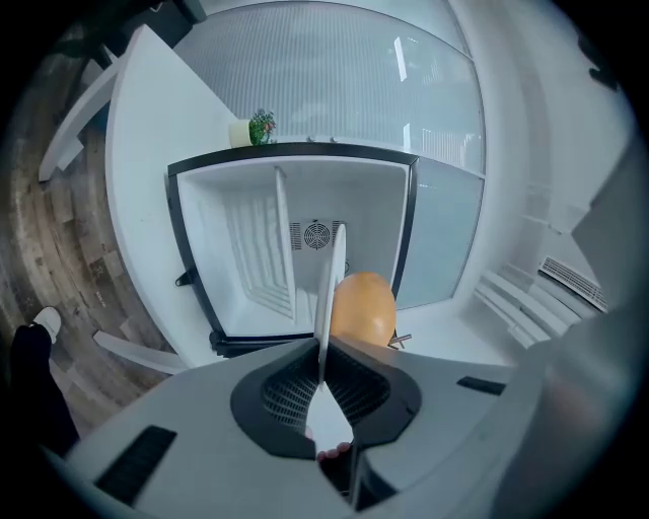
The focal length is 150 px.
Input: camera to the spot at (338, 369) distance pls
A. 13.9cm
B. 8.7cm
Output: B
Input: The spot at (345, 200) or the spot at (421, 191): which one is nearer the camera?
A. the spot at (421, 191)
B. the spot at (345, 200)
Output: B
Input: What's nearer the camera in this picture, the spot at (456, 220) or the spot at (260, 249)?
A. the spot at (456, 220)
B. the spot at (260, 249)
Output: B
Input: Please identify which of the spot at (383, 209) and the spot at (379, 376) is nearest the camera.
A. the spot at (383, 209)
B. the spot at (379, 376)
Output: B
